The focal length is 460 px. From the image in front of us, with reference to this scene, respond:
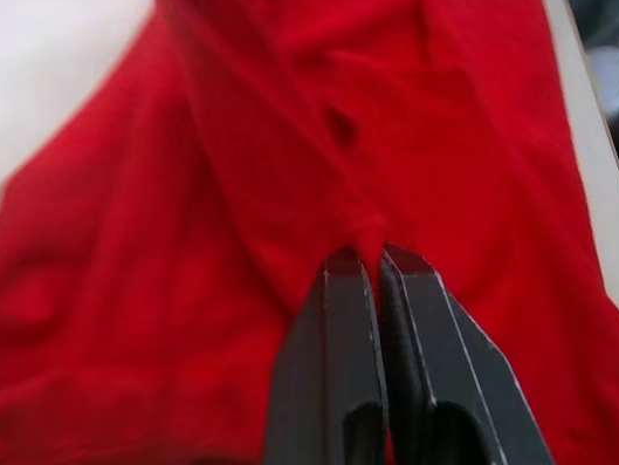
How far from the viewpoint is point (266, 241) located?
0.11 meters

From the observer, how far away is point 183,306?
0.12 meters

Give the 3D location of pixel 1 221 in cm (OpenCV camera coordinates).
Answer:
(-8.2, -0.3, 12.3)

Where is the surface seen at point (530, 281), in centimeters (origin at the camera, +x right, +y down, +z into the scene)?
(6.5, 1.4, 13.3)

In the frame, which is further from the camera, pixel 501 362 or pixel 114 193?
pixel 114 193

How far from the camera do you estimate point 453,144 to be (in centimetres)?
15.1

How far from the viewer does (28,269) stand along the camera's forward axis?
119 mm

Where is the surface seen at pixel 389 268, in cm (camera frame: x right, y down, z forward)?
(1.4, 0.6, 8.0)

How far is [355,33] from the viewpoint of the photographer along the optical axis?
0.17 metres

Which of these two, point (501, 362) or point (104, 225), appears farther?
point (104, 225)

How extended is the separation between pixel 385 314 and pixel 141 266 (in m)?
0.07

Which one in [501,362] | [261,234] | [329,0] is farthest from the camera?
[329,0]

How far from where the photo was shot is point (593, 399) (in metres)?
0.12

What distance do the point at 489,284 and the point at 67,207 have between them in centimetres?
11.9

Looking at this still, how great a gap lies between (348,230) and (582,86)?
159 mm

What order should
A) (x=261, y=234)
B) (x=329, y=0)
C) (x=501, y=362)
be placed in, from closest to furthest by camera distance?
(x=501, y=362)
(x=261, y=234)
(x=329, y=0)

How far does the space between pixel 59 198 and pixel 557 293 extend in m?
0.14

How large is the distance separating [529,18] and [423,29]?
5.2cm

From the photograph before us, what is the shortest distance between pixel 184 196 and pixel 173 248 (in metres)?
0.01

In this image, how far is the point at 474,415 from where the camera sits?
57 millimetres

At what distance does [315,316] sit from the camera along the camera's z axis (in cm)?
7.1

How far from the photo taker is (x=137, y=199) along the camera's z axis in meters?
0.12

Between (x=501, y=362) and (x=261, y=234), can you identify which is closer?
(x=501, y=362)
